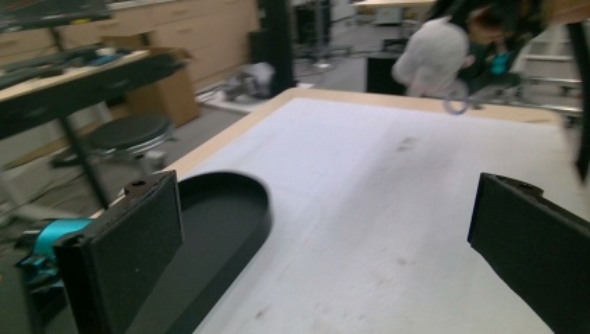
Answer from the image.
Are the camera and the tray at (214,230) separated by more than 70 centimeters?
No

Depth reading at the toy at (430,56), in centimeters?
24.2 centimeters

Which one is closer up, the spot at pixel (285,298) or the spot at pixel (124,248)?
The spot at pixel (124,248)

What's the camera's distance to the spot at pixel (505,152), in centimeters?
44.6 centimeters

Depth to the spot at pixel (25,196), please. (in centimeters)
173.3 centimeters

